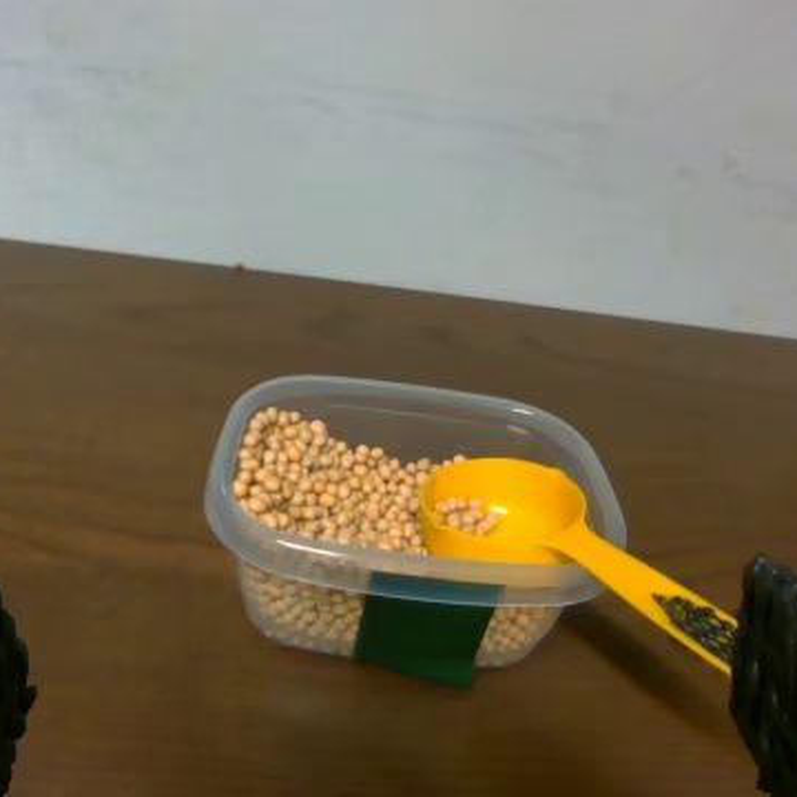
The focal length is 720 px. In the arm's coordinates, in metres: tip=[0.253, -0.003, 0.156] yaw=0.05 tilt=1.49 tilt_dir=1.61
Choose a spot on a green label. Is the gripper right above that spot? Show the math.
Green label: at (419, 627)
Spot straight below the gripper: below the image
Gap right in the image: about 0.038 m
Gap up in the image: about 0.123 m
Image right, in the arm's axes = (cos(yaw), sin(yaw)) = (cos(0.05), sin(0.05)) = (0.999, 0.050)
Image up, in the arm's axes = (-sin(yaw), cos(yaw)) = (-0.050, 0.999)
Move = gap right * image right + gap up * image up = 0.038 * (0.999, 0.050) + 0.123 * (-0.050, 0.999) = (0.032, 0.125) m
Target = tip + move = (0.253, -0.003) + (0.032, 0.125) = (0.285, 0.122) m
Distance to move = sqrt(0.032^2 + 0.125^2) = 0.129 m
Lined up (within 0.02 m)? 0.129 >= 0.02, so no
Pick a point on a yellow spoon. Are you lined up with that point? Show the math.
Yellow spoon: at (510, 514)
Spot straight below the gripper: below the image
Gap right in the image: about 0.078 m
Gap up in the image: about 0.177 m
Image right, in the arm's axes = (cos(yaw), sin(yaw)) = (cos(0.05), sin(0.05)) = (0.999, 0.050)
Image up, in the arm's axes = (-sin(yaw), cos(yaw)) = (-0.050, 0.999)
Move = gap right * image right + gap up * image up = 0.078 * (0.999, 0.050) + 0.177 * (-0.050, 0.999) = (0.069, 0.181) m
Target = tip + move = (0.253, -0.003) + (0.069, 0.181) = (0.322, 0.178) m
Distance to move = sqrt(0.069^2 + 0.181^2) = 0.194 m
Lined up (within 0.02 m)? 0.194 >= 0.02, so no
